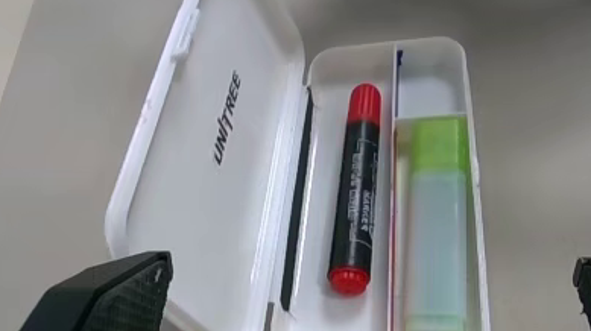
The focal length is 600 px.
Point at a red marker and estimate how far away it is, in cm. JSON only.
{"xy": [354, 189], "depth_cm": 27.7}
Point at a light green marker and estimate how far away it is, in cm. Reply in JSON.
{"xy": [435, 226], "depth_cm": 27.1}
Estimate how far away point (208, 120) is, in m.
0.242
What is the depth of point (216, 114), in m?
0.249
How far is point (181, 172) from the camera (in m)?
0.218
